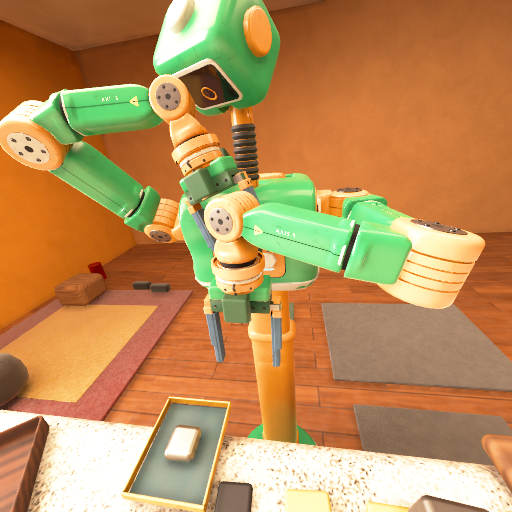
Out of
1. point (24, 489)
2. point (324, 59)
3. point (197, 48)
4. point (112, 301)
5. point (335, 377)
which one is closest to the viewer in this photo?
point (197, 48)

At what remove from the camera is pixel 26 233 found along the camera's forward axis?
8.361 feet

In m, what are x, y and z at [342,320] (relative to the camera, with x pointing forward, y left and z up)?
(1.941, -0.716, -0.534)

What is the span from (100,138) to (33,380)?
335.1 cm

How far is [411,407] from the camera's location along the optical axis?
1297mm

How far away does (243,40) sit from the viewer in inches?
11.29

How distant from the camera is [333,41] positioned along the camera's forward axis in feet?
8.935

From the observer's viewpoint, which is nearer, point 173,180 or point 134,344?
point 134,344

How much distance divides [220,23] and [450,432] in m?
1.746

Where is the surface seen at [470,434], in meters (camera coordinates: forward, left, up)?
(1.137, -1.039, -0.865)

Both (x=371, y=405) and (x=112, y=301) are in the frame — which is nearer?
(x=371, y=405)

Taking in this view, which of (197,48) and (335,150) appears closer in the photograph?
(197,48)

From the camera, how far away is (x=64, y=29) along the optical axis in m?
2.640

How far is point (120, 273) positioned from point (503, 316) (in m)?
4.066

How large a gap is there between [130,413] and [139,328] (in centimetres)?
78.1

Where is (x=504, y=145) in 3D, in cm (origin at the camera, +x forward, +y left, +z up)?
(289.5, -306.6, 136.3)

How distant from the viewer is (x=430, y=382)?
4.564 feet

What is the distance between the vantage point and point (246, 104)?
356mm

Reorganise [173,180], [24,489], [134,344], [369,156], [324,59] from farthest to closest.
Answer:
[173,180]
[369,156]
[324,59]
[134,344]
[24,489]

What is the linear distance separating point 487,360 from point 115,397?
2.370 meters

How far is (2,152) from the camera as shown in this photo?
235.5 centimetres

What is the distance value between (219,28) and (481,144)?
406.1 centimetres

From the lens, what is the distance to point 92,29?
269.5cm
